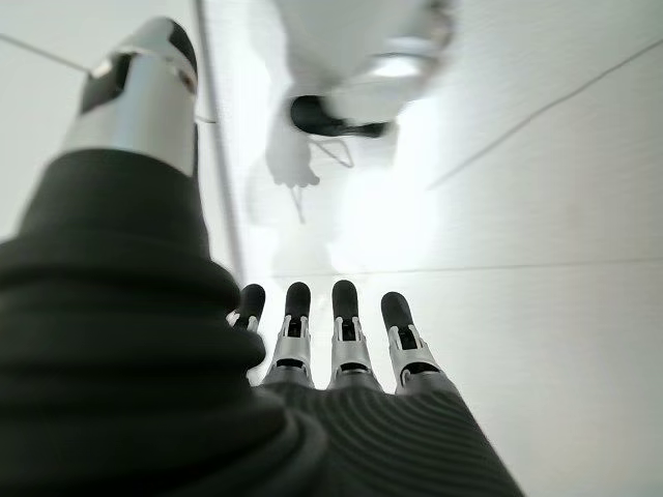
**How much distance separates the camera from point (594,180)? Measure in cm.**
58.3 centimeters

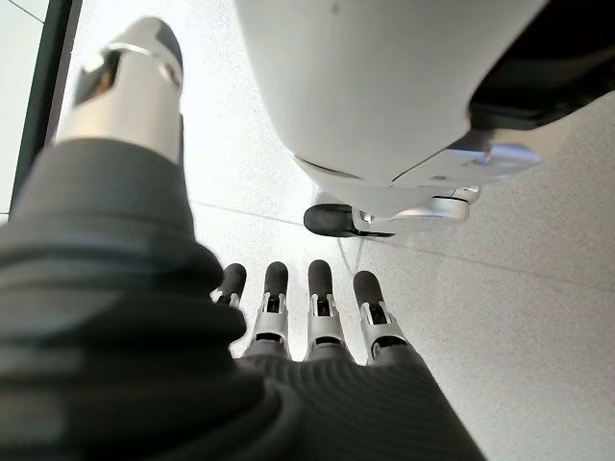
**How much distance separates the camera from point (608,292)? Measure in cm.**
59.4 centimeters

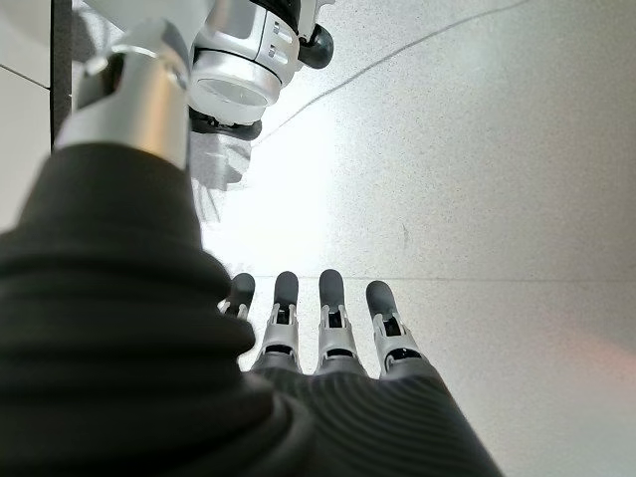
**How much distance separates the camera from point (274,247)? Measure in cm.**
59.4 centimeters

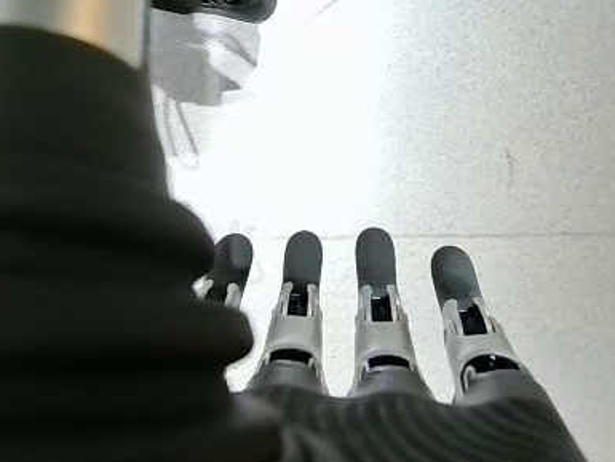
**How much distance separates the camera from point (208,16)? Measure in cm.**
52.7 centimeters

